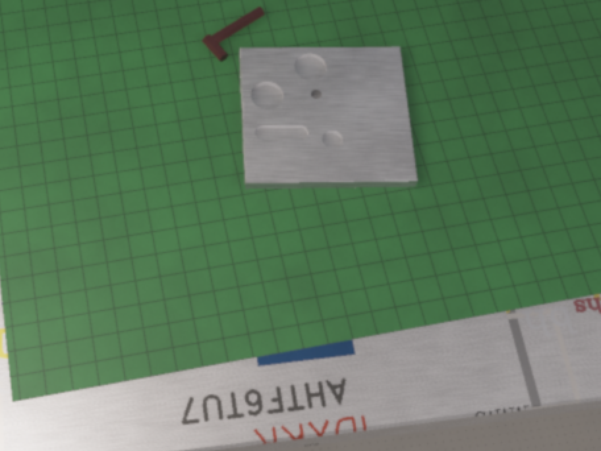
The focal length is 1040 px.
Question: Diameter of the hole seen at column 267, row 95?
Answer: about 24 mm

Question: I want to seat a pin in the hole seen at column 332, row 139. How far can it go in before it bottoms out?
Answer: about 4 mm

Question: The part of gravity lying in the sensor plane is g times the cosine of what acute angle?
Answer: about 65 deg

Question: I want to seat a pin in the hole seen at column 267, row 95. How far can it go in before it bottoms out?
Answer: about 5 mm

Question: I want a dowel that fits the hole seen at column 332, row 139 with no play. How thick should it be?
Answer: about 15 mm

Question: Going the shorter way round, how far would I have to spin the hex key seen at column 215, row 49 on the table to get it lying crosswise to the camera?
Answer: about 39 deg

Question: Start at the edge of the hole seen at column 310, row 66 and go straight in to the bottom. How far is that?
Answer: about 5 mm

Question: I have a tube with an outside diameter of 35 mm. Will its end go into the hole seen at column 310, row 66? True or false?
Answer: false

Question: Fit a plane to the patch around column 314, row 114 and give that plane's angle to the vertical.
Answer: about 90 deg

